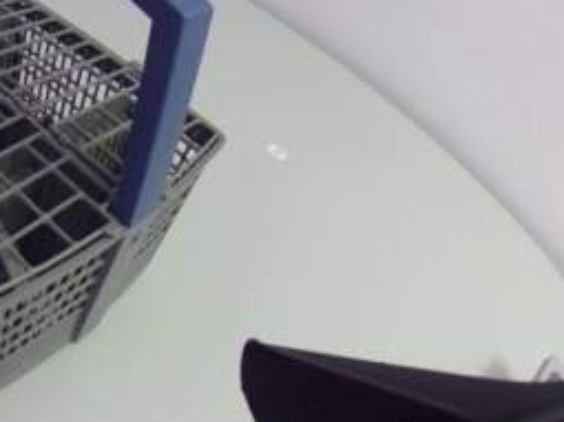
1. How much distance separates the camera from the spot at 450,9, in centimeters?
I'd estimate 59.0 centimeters.
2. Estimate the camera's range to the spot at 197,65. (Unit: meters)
It's 0.151 meters away.
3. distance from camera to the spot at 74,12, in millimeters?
473 millimeters.
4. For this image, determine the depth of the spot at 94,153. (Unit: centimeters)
It's about 19.5 centimeters away.
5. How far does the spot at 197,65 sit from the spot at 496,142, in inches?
Approximately 23.5 inches.
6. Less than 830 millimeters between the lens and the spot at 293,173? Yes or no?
Yes
